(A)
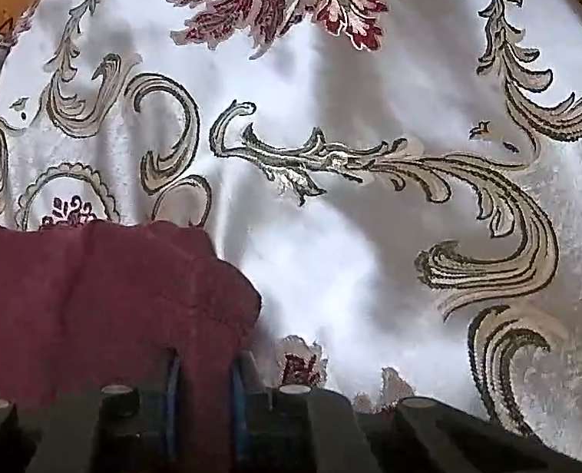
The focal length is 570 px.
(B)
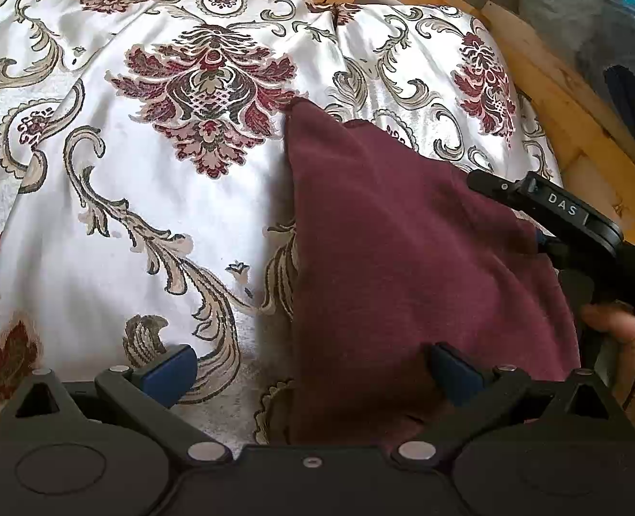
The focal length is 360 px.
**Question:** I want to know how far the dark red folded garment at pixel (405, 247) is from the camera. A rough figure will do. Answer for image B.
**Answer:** 18 centimetres.

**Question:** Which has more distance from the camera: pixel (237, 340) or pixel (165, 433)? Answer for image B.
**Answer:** Pixel (237, 340).

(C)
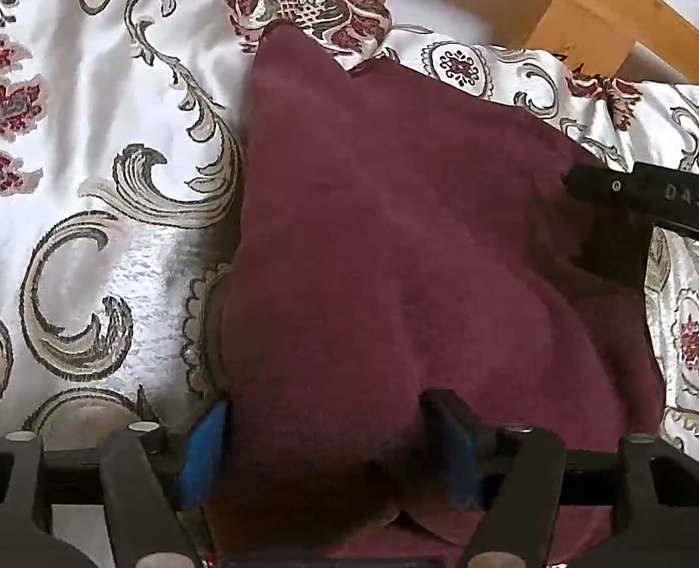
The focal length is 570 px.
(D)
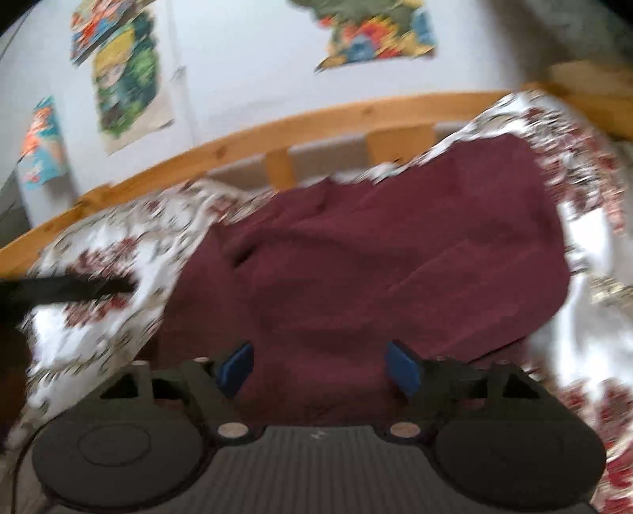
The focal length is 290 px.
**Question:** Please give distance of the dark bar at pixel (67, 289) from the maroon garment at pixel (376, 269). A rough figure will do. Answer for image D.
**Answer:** 25 centimetres.

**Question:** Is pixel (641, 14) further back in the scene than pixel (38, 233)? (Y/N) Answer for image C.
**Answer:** Y.

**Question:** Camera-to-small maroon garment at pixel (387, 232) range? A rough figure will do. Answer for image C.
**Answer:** 18 centimetres.

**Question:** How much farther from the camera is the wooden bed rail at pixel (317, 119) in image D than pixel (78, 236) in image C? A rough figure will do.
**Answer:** 25 centimetres.

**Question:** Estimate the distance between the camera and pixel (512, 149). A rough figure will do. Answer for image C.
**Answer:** 27 centimetres.

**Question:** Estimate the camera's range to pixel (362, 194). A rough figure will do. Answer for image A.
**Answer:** 22 centimetres.

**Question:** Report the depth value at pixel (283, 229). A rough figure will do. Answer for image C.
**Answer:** 18 centimetres.

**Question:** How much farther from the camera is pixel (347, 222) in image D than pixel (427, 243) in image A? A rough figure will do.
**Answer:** 11 centimetres.

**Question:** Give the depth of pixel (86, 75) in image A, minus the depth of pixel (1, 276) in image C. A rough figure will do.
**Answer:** 15 centimetres.

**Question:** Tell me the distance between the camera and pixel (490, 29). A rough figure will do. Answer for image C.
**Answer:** 49 centimetres.

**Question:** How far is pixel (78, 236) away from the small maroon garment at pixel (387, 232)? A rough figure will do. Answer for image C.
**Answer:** 12 centimetres.

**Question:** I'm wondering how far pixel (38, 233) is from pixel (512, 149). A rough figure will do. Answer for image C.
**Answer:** 22 centimetres.

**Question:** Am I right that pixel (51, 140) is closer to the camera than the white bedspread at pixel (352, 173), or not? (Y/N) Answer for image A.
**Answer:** N.

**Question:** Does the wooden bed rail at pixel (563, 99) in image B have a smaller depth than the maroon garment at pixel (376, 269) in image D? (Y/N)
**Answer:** N.

